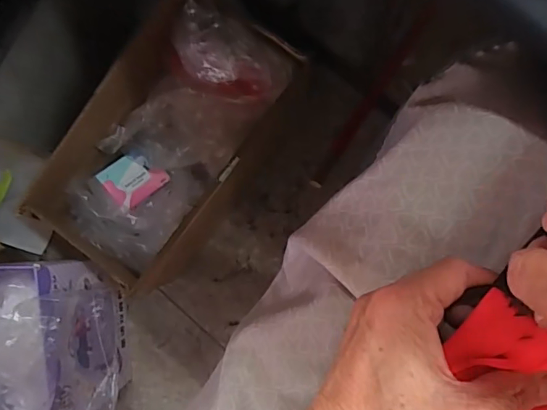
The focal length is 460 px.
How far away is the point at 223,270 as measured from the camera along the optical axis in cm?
99.9

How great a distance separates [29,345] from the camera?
629 millimetres

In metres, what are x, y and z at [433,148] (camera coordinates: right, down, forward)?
(0.105, -0.037, 0.311)

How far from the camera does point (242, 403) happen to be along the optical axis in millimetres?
310

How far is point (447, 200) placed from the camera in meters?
0.301

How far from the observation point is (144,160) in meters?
0.843

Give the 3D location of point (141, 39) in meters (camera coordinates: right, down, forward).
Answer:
(-0.220, -0.275, 0.761)

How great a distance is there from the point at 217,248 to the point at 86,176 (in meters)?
0.321

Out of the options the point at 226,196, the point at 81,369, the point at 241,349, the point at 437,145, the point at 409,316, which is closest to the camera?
the point at 409,316

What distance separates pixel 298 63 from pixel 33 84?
433mm

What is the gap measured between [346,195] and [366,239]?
42 millimetres

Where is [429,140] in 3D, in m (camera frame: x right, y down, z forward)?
(0.104, -0.043, 0.314)

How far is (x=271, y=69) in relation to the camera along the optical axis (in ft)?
2.326

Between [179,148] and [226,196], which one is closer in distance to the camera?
[179,148]

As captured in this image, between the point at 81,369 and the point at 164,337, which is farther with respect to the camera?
the point at 164,337

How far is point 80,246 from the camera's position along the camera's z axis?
0.721m

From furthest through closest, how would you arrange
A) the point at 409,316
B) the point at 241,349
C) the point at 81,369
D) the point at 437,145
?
1. the point at 81,369
2. the point at 241,349
3. the point at 437,145
4. the point at 409,316

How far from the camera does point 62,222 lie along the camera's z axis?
729mm

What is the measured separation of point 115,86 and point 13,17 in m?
0.175

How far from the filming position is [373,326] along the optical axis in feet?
0.720

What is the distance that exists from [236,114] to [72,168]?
0.293 m

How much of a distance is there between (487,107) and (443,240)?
90 millimetres

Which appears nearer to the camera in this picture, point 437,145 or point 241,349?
point 437,145
